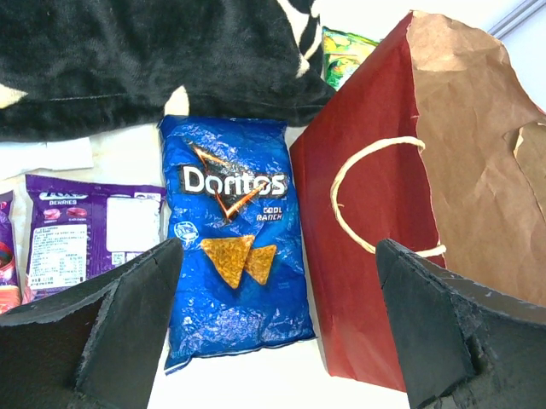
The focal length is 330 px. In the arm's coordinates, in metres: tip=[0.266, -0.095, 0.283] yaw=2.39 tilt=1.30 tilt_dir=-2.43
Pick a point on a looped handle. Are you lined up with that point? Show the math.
Looped handle: pixel (381, 144)
Spot straight below the gripper: (200, 304)
Gap right in the image ≈ 0.059 m
Gap up in the image ≈ 0.065 m
Image right, in the arm's axes = (cos(yaw), sin(yaw)) = (cos(2.39), sin(2.39)) = (-0.731, 0.683)
Image up, in the arm's axes = (-sin(yaw), cos(yaw)) = (-0.683, -0.731)
Move = gap right * image right + gap up * image up = 0.059 * (-0.731, 0.683) + 0.065 * (-0.683, -0.731) = (-0.088, -0.007) m
Target = tip + move = (0.266, -0.095) + (-0.088, -0.007) = (0.178, -0.102) m
Distance to move = sqrt((-0.088)^2 + (-0.007)^2) = 0.088 m
Lined up (within 0.02 m)? 0.088 >= 0.02, so no
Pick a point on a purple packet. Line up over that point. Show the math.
Purple packet: pixel (90, 227)
Spot straight below the gripper: (200, 304)
Gap right in the image ≈ -0.117 m
Gap up in the image ≈ 0.068 m
Image right, in the arm's axes = (cos(yaw), sin(yaw)) = (cos(2.39), sin(2.39)) = (-0.731, 0.683)
Image up, in the arm's axes = (-sin(yaw), cos(yaw)) = (-0.683, -0.731)
Move = gap right * image right + gap up * image up = -0.117 * (-0.731, 0.683) + 0.068 * (-0.683, -0.731) = (0.039, -0.130) m
Target = tip + move = (0.266, -0.095) + (0.039, -0.130) = (0.305, -0.225) m
Distance to move = sqrt(0.039^2 + (-0.130)^2) = 0.136 m
Lined up already (within 0.02 m)? 0.136 >= 0.02, so no
